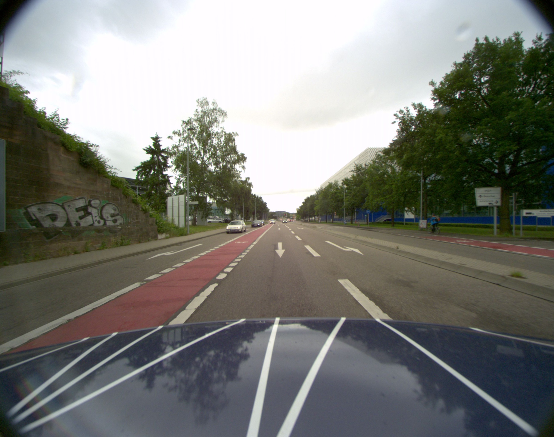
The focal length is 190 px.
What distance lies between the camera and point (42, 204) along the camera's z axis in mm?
7201

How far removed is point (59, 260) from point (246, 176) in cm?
4701

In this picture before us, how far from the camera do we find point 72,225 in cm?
824

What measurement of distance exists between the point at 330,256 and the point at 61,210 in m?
11.2

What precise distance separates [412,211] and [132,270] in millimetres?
41570

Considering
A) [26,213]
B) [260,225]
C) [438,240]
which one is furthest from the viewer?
[260,225]

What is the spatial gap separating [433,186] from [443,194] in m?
2.18

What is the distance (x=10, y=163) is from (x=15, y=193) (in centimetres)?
95

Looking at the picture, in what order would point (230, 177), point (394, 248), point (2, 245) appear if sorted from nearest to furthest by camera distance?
1. point (2, 245)
2. point (394, 248)
3. point (230, 177)

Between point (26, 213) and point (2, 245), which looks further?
point (26, 213)

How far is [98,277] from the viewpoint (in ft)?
19.6

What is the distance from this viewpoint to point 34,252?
686 cm

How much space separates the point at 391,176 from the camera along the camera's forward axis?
108ft

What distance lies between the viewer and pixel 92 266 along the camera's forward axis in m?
7.00

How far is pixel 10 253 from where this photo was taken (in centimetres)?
626

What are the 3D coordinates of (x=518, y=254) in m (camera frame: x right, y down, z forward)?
(11.53, 1.61, 9.34)

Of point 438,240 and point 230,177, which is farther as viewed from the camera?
point 230,177

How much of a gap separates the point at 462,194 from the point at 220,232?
28294mm

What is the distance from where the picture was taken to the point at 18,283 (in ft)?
16.9

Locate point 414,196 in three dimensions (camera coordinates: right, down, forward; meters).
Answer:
(20.08, -3.56, 28.64)

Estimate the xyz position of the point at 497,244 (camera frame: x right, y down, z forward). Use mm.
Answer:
(13720, 1498, 12150)

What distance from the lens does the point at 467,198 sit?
2248 centimetres
